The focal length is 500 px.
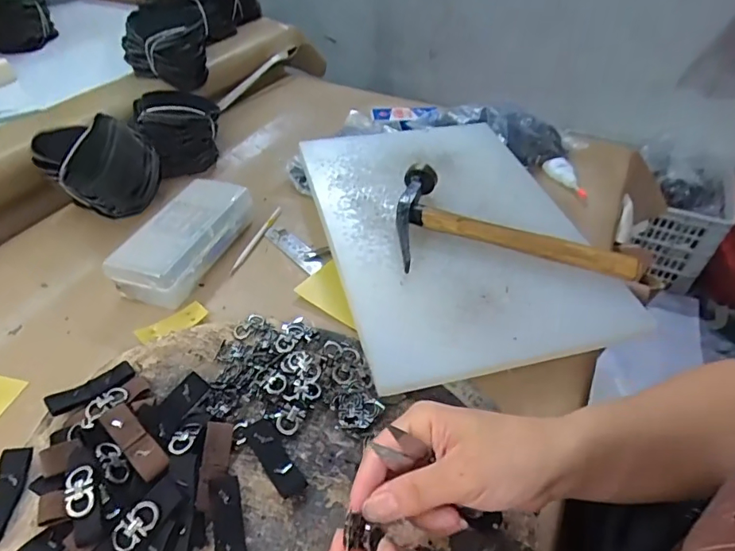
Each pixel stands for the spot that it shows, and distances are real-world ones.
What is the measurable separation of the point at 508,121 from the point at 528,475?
22.09 inches

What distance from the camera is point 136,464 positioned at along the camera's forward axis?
1.064 feet

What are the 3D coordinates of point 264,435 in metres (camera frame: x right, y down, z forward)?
(-0.075, 0.116, 0.362)

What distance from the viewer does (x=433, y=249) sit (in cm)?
48.9

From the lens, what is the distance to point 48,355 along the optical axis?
1.477 feet

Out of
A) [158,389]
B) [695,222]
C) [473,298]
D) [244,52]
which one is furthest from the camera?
[695,222]

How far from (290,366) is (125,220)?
33.8 cm

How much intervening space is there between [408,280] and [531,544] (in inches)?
9.05

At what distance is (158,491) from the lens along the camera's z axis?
31.3cm

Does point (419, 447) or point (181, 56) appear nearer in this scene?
point (419, 447)

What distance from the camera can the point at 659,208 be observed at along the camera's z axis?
2.658ft

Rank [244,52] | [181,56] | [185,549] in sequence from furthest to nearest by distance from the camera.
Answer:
[244,52] → [181,56] → [185,549]

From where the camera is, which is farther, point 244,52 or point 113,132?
point 244,52

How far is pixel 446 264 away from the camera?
47.4cm

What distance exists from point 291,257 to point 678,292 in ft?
4.563

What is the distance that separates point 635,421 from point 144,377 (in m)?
0.366

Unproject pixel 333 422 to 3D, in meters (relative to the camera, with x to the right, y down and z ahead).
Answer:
(-0.026, 0.112, 0.378)

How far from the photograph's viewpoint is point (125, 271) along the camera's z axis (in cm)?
47.1

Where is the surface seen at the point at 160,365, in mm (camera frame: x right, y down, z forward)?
(-175, 76, 421)

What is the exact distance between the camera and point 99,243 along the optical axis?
0.567 meters

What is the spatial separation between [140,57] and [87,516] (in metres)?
0.680

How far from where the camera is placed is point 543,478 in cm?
27.1
